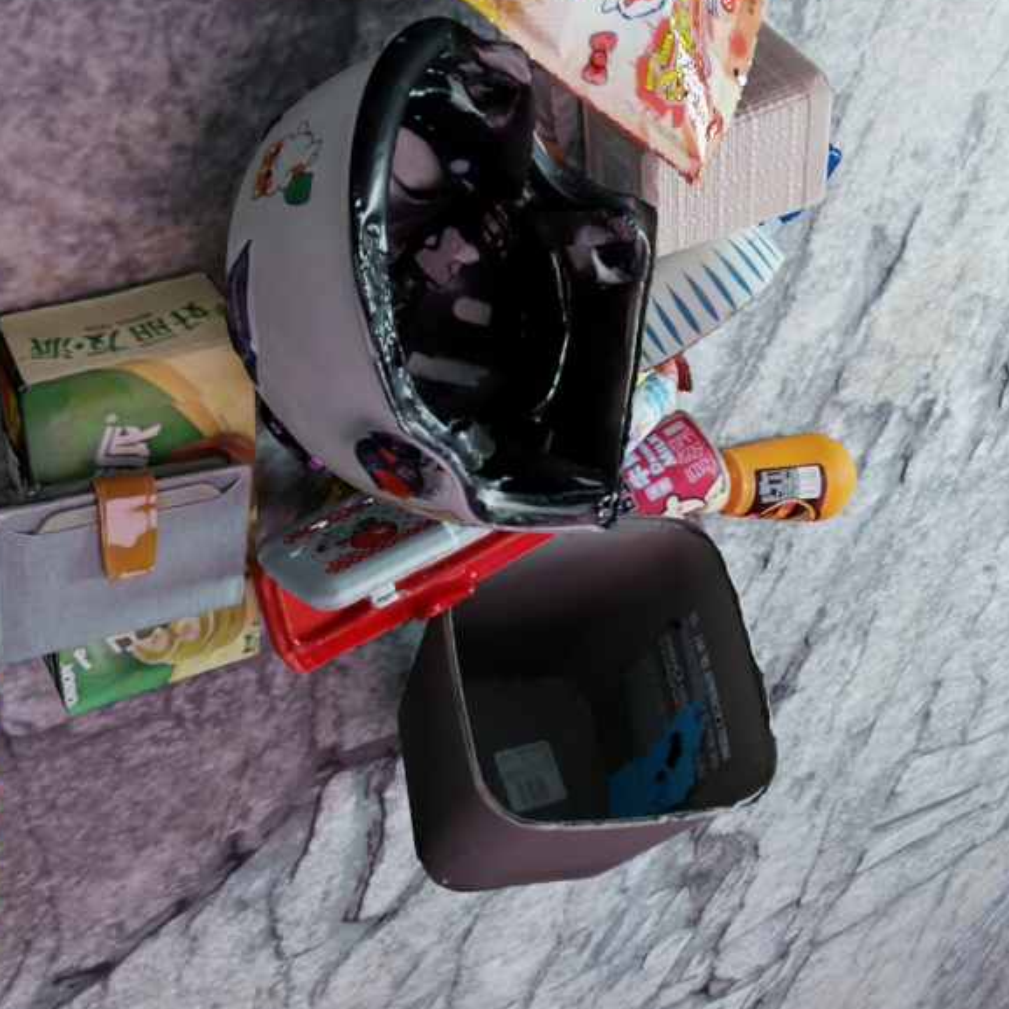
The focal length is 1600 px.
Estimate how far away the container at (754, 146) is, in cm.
88.5
